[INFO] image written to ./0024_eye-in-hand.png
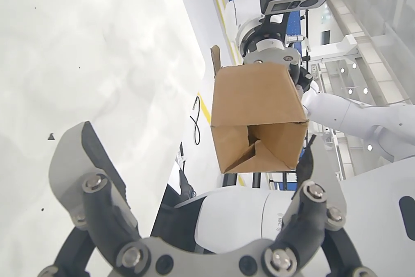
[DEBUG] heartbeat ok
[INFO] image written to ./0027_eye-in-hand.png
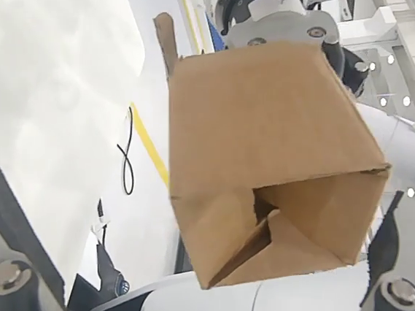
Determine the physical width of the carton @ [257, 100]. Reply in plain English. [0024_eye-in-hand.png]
Best guess: 8cm.

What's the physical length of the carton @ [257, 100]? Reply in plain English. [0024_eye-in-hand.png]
Estimated 12cm.

